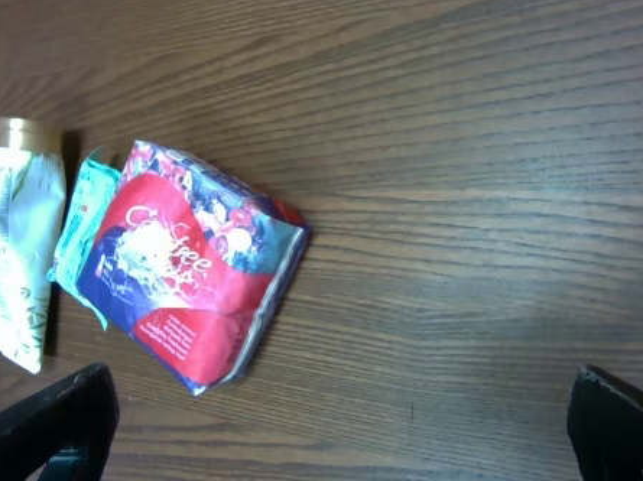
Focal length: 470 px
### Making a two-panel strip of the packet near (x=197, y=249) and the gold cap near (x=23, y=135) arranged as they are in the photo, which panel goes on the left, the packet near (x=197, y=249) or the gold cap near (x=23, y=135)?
the gold cap

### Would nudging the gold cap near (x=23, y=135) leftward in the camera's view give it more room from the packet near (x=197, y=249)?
yes

